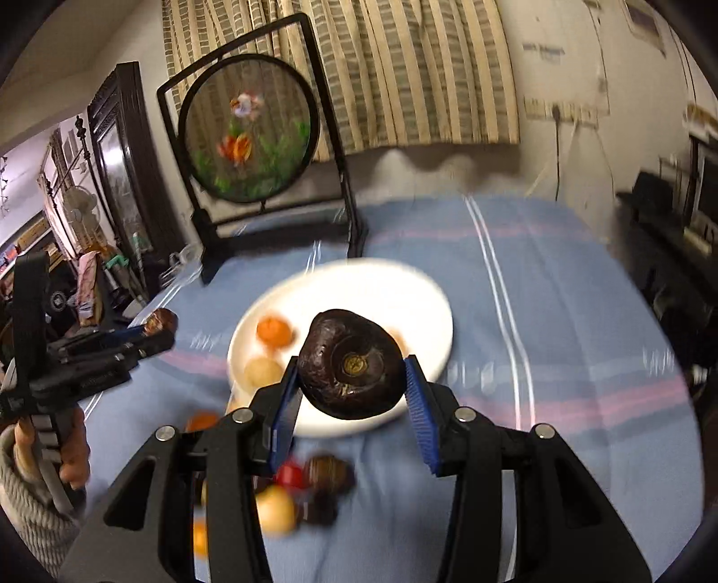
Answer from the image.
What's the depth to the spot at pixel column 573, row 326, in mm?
From where the picture was taken, the spot at pixel column 573, row 326 is about 233 mm away.
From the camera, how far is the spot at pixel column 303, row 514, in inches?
The z-distance from the camera to the spot at pixel column 303, row 514 is 5.9 in.
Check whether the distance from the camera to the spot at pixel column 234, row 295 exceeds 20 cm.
Yes.
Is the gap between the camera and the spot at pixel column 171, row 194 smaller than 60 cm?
No.
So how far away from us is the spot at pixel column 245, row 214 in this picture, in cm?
The spot at pixel column 245, row 214 lies at roughly 51.3 cm from the camera.
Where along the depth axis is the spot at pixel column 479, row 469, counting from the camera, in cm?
The spot at pixel column 479, row 469 appears at a camera distance of 5.3 cm.
